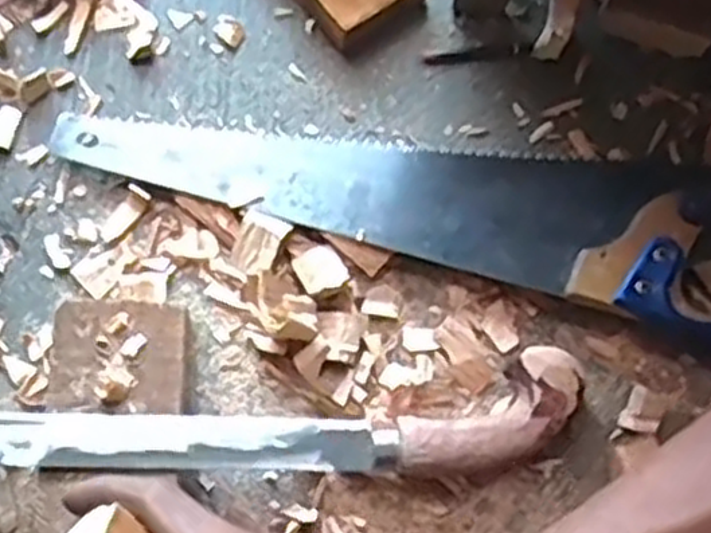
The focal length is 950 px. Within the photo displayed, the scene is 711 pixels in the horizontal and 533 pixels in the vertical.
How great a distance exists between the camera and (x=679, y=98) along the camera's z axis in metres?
0.666

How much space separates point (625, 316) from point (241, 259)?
9.67 inches

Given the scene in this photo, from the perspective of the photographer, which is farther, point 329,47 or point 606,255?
point 329,47

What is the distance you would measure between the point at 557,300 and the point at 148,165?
0.279 m

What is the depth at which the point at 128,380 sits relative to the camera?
0.570 m

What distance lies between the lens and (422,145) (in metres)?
0.655

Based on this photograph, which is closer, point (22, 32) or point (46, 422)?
point (46, 422)

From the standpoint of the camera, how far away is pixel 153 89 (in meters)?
0.658

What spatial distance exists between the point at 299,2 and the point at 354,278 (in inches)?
7.97

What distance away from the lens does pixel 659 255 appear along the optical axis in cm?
60.9

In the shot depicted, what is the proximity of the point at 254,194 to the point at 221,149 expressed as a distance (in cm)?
3.9

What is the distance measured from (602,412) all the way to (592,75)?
23.4 cm

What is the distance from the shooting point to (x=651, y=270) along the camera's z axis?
1.978 ft

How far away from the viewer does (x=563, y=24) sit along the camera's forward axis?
66.9 centimetres

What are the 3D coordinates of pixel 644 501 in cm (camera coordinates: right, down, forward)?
(10.3, 8.5, 34.7)

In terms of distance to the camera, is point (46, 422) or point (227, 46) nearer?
point (46, 422)

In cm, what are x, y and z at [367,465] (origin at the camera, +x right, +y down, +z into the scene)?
(0.7, 12.0, 57.5)

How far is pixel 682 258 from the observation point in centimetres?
61.3

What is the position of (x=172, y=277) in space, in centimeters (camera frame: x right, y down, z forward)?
(-11.9, 0.7, 61.7)

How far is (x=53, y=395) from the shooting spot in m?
0.571

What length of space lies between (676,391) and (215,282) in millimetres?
302

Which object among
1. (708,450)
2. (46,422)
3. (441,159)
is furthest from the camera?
(441,159)

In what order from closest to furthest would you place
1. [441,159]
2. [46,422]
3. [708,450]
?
[708,450], [46,422], [441,159]
